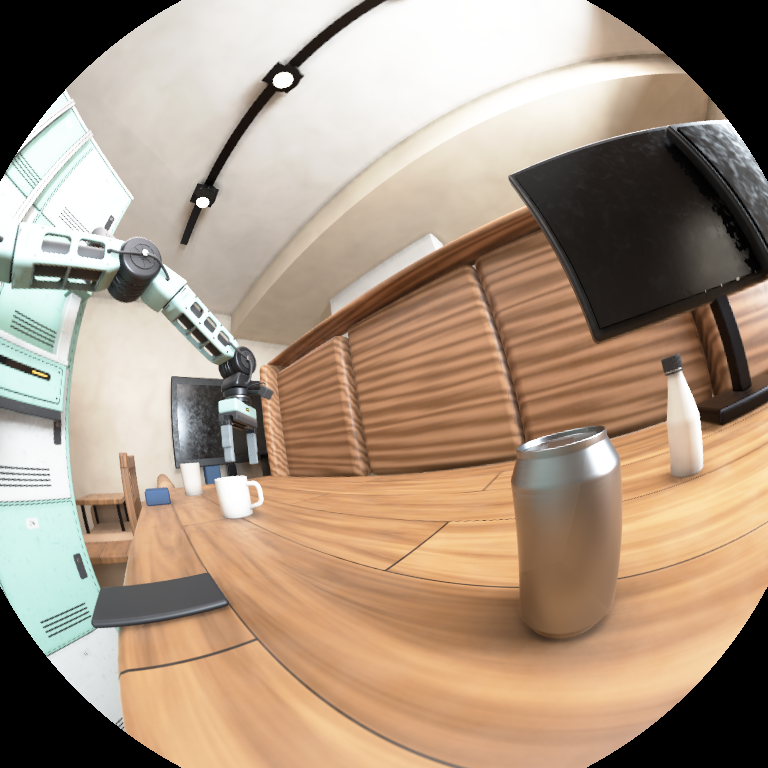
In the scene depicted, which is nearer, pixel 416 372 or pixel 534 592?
pixel 534 592

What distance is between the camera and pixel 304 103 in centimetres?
83.5

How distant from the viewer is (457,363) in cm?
92.0

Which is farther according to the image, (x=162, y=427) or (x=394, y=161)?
(x=162, y=427)

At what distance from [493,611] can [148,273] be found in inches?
25.08

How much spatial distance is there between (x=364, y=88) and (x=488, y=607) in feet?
6.52

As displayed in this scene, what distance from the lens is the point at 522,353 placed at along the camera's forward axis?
0.77m

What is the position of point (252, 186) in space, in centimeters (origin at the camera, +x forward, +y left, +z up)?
(135.0, 95.6, 143.6)

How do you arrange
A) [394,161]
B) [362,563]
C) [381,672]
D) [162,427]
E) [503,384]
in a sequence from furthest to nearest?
[162,427], [394,161], [503,384], [362,563], [381,672]

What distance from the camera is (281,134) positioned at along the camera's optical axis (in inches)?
39.90

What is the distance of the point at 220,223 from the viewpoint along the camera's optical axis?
1570 mm

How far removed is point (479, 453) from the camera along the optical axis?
2.783ft

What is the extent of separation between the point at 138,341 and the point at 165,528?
2.88 metres

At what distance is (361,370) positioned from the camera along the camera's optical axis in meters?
1.23

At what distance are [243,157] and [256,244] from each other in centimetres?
93.0

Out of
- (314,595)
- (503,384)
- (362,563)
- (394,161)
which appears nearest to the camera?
(314,595)

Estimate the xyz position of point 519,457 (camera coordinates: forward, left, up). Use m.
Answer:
(0.112, -0.066, -0.036)

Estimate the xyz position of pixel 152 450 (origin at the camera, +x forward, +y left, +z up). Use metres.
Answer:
(1.871, 2.364, -0.679)

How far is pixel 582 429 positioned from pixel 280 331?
3396mm

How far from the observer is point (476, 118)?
886mm

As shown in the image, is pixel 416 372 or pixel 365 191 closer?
pixel 416 372

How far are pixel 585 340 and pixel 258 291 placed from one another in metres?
2.73

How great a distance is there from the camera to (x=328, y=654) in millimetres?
96
